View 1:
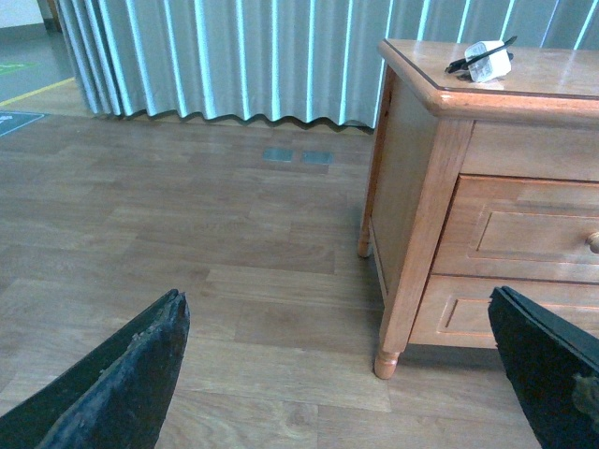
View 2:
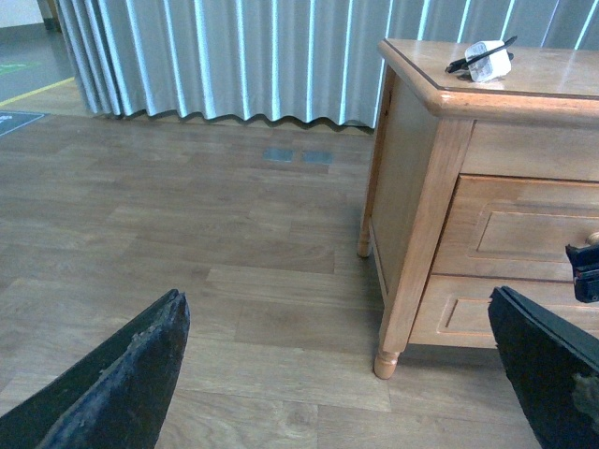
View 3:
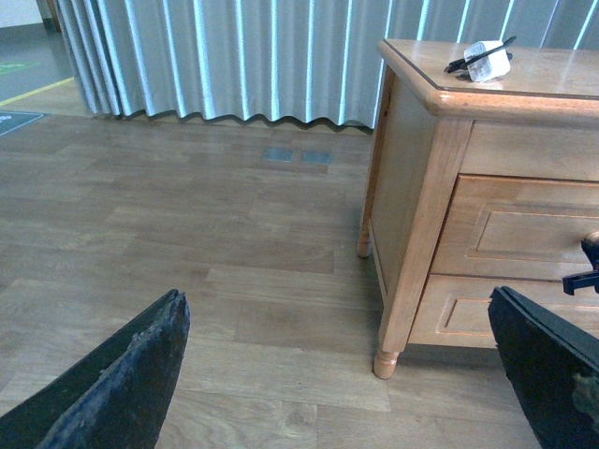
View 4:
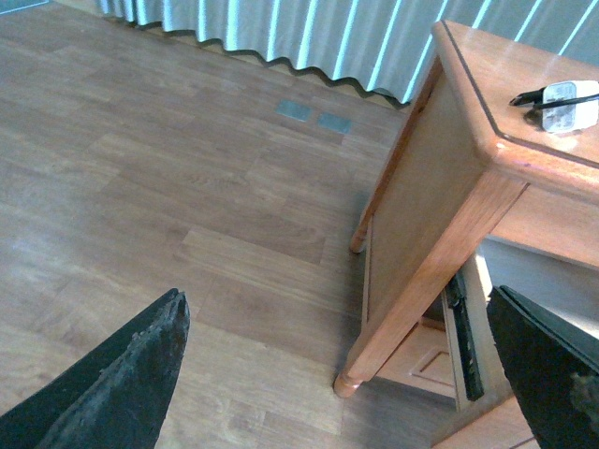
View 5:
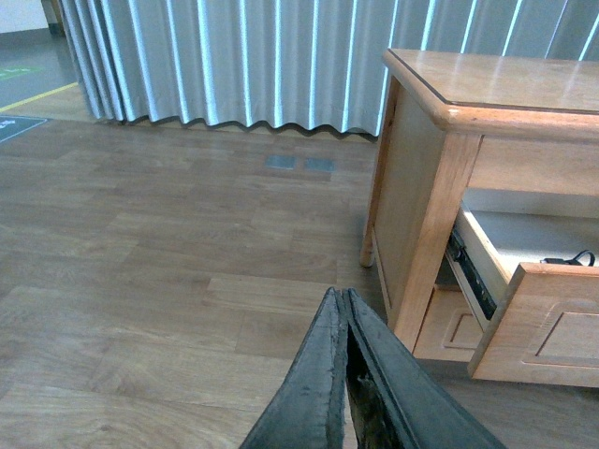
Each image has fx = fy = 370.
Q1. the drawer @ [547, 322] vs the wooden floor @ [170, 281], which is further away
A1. the wooden floor

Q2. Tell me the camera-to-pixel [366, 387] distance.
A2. about 7.3 centimeters

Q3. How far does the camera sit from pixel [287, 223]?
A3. about 115.8 centimeters

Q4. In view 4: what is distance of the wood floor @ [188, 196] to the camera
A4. about 94.7 centimeters

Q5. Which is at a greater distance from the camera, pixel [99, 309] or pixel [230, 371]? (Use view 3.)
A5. pixel [99, 309]

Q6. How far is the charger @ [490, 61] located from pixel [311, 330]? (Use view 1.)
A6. about 57.6 centimeters

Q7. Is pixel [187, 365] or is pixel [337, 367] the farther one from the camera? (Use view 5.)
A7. pixel [187, 365]

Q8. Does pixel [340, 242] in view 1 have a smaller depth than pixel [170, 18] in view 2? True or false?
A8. true

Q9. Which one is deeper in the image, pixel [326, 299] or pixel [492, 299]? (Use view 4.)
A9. pixel [326, 299]

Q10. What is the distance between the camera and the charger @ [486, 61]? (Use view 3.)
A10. about 38.2 centimeters

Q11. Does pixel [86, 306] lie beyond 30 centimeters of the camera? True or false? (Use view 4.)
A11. true

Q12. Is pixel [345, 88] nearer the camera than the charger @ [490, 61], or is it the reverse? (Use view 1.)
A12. the charger @ [490, 61]

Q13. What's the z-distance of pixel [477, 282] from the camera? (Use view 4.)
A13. about 35.8 centimeters

